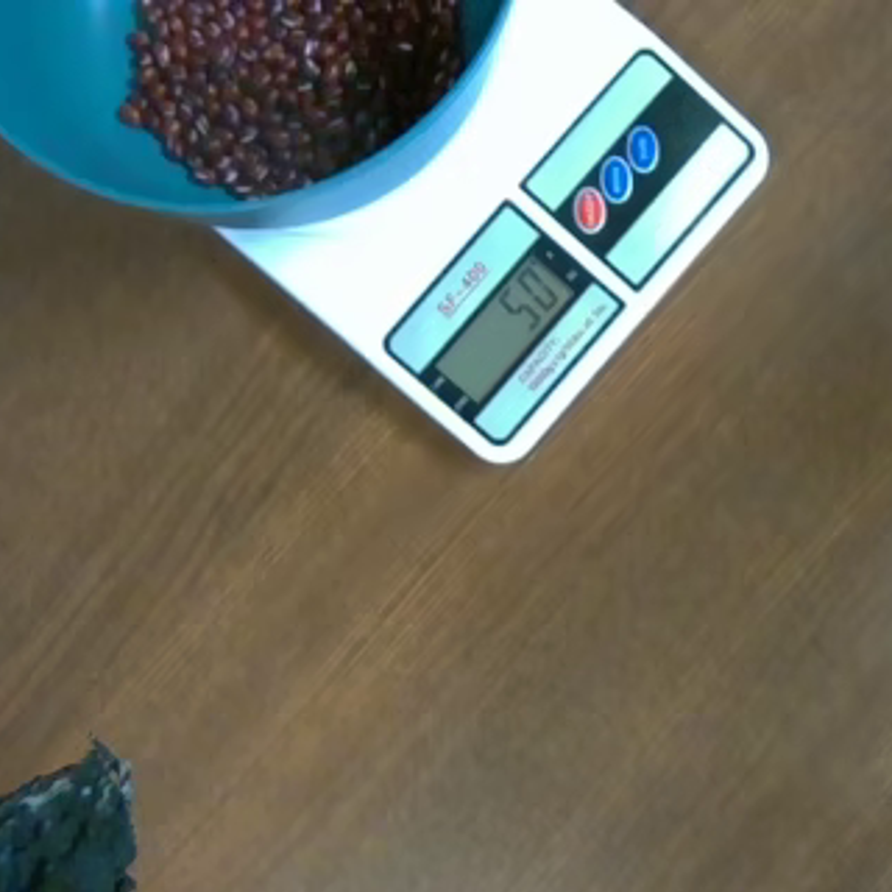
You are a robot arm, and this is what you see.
To reach the bowl near (37, 59), the hand has to go left.
Counting only the direction the gripper points, the scale near (489, 280) is ahead of the jaw tips by 24.7 centimetres.
The lateral offset of the scale near (489, 280) from the gripper fingertips is 2.8 centimetres to the left.
The remaining forward travel before the fingers are even with the bowl near (37, 59) is 22.6 centimetres.
From the hand camera's perspective, the bowl near (37, 59) is offset from the gripper centerline by 7.3 centimetres up.
